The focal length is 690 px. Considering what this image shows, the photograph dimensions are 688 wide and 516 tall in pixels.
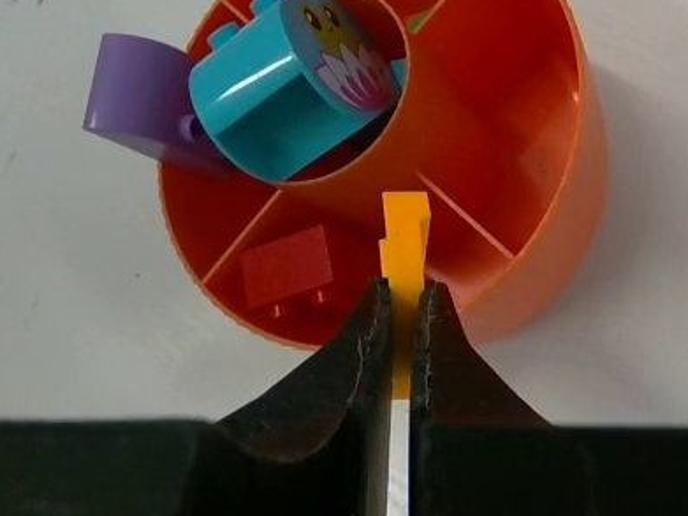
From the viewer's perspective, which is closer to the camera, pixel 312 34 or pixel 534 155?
pixel 312 34

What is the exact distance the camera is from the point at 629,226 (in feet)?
0.867

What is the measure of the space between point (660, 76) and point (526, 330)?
0.118 m

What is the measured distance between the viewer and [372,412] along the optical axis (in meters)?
0.086

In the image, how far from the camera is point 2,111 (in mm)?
416

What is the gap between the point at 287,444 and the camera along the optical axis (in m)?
0.071

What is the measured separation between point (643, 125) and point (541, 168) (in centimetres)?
4.5

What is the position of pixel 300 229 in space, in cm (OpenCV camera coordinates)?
(-1.4, -0.9, 23.0)

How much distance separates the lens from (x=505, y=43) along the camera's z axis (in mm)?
251

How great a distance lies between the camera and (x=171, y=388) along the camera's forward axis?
343 mm

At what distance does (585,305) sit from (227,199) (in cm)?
14.4

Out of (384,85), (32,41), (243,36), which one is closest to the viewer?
(243,36)

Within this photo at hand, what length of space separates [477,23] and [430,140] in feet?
0.182

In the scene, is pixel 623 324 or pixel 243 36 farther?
pixel 623 324

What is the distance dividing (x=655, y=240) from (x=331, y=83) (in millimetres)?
153

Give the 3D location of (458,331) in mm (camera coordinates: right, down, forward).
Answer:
(19, 12, 113)

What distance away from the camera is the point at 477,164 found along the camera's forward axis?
0.825 feet

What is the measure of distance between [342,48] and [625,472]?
17.7cm

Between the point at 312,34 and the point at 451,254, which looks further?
the point at 451,254

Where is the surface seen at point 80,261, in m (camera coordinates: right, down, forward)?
(-0.135, 0.001, 0.377)

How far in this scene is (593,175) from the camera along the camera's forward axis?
0.716ft

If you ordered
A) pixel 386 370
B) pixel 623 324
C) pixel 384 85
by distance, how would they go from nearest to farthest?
pixel 386 370 → pixel 384 85 → pixel 623 324

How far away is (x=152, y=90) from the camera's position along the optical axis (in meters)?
0.220
